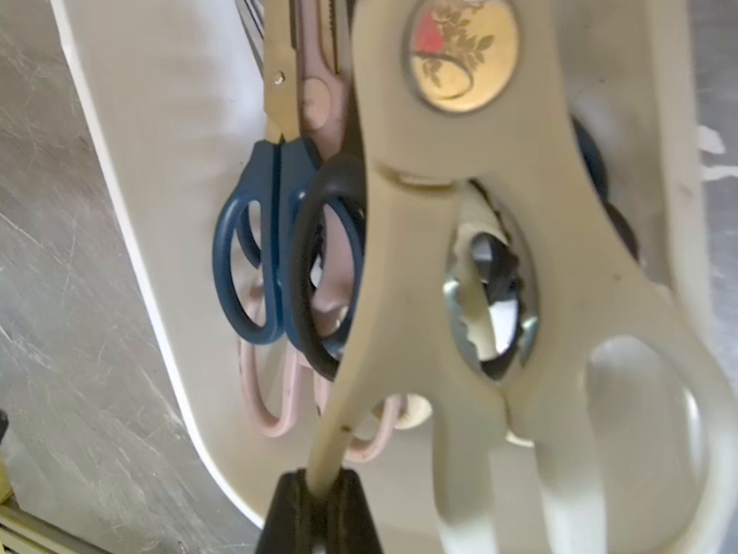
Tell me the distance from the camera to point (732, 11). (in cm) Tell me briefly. Roughly 13.8 cm from the viewpoint.
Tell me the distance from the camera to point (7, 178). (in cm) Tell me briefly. Roughly 27.6 cm from the viewpoint.
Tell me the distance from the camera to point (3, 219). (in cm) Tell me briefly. Roughly 29.2 cm from the viewpoint.
